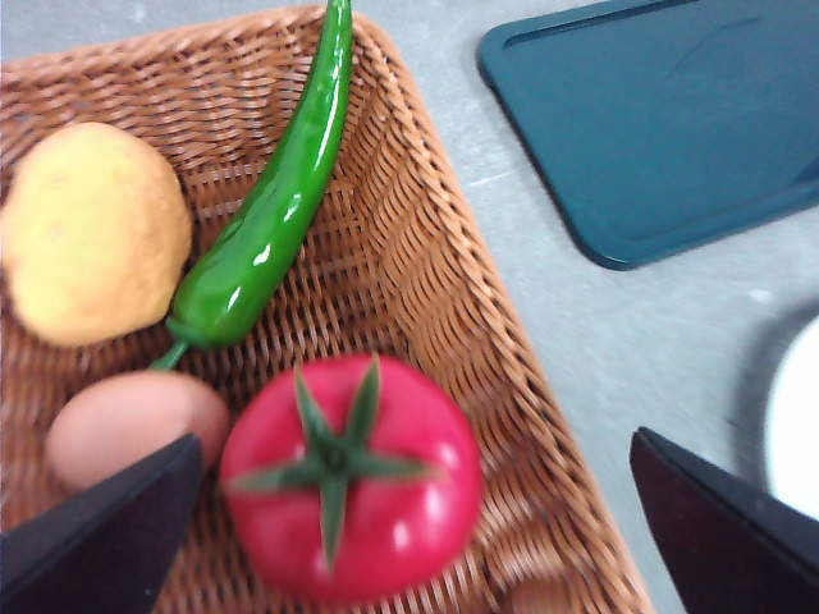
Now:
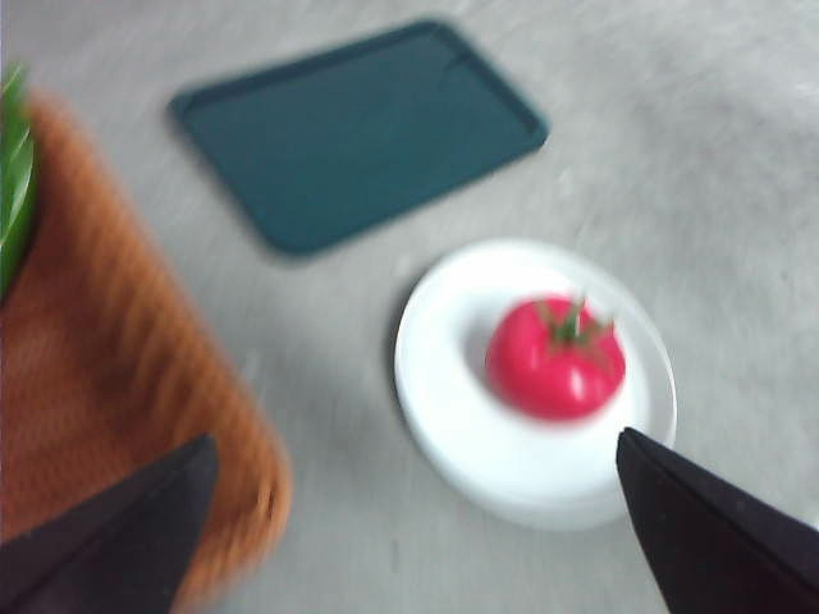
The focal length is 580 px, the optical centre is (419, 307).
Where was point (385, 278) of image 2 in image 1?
[739, 312]
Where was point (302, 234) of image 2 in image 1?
[631, 236]
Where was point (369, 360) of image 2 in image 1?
[711, 427]
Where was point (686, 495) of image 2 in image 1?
on the gripper
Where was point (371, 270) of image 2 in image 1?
[719, 298]
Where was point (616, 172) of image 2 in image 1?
out of view
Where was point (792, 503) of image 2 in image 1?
out of view
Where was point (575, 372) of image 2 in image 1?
out of view
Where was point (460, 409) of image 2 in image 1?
out of view
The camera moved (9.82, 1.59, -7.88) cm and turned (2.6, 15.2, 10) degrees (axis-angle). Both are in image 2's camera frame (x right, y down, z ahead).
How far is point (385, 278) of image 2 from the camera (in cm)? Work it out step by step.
In image 1: (739, 312)
Lens distortion: small
With the camera's turn undone = (739, 312) rotated by (-2.6, -15.2, -10) degrees = (559, 299)
Disparity in x = 559 - 385 = 174 px
Pixels from centre = 559 - 419 = 140 px
Depth = (focal length * move right - pixels from centre * move ahead) / disparity = (580 * 9.82 - 140 * (-7.88)) / 174 = (5695.6 - (-1103.2)) / 174 = 6798.8 / 174 = 39.1 cm
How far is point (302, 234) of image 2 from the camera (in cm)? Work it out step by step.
In image 1: (631, 236)
Lens distortion: small
With the camera's turn undone = (631, 236) rotated by (-2.6, -15.2, -10) degrees = (456, 245)
Disparity in x = 456 - 302 = 154 px
Pixels from centre = 456 - 419 = 37 px
Depth = (focal length * move right - pixels from centre * move ahead) / disparity = (580 * 9.82 - 37 * (-7.88)) / 154 = (5695.6 - (-291.56)) / 154 = 5987.16 / 154 = 38.9 cm
